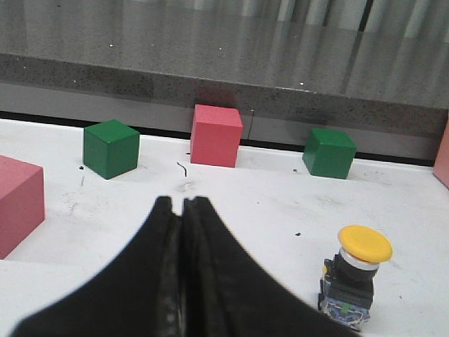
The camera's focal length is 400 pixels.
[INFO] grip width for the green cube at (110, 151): 6.4 cm
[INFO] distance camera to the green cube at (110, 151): 45.1 cm
